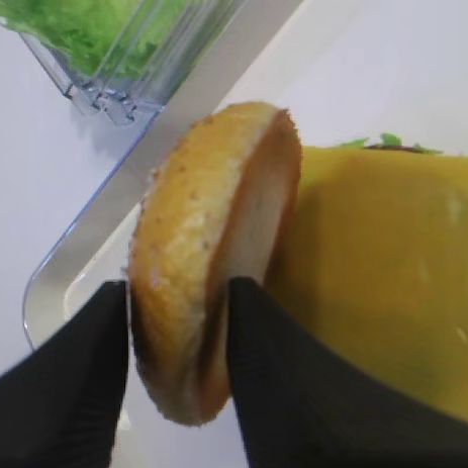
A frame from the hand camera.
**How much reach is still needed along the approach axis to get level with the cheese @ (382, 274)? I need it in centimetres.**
3.2

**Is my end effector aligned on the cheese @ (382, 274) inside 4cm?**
no

